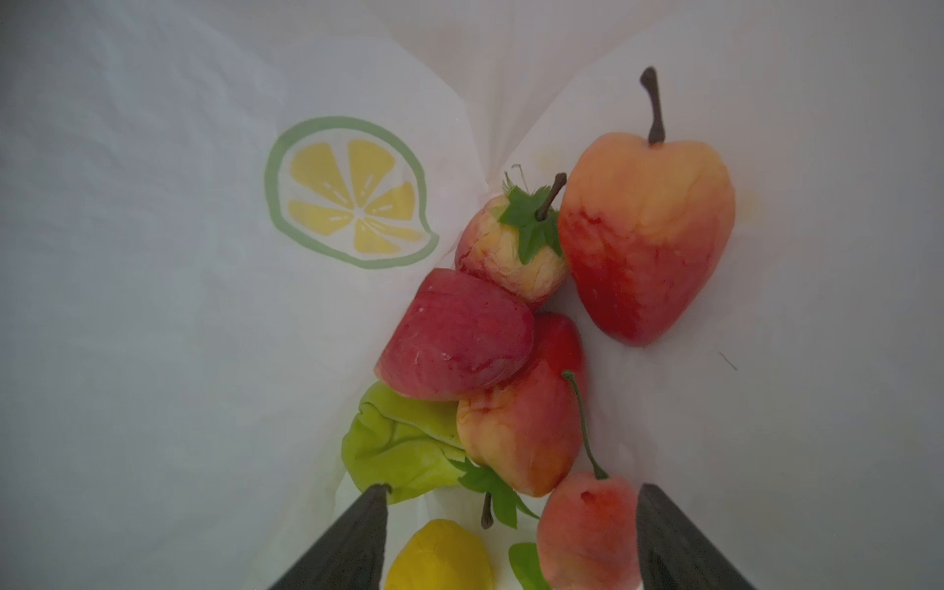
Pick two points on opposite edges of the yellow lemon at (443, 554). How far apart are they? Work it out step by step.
Actual size ≈ 4.3 cm
Edges: (398, 554), (487, 554)
Apparent size = 487 - 398 = 89 px
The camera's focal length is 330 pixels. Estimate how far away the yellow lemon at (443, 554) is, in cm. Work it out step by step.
Distance from the camera = focal length · actual size / apparent size = 330 · 4.3 / 89 = 15.9 cm
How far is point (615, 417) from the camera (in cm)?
13.6
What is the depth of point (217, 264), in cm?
26.4
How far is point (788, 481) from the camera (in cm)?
9.8
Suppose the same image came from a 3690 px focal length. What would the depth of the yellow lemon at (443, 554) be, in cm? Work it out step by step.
Distance from the camera = focal length · actual size / apparent size = 3690 · 4.3 / 89 = 178.3 cm
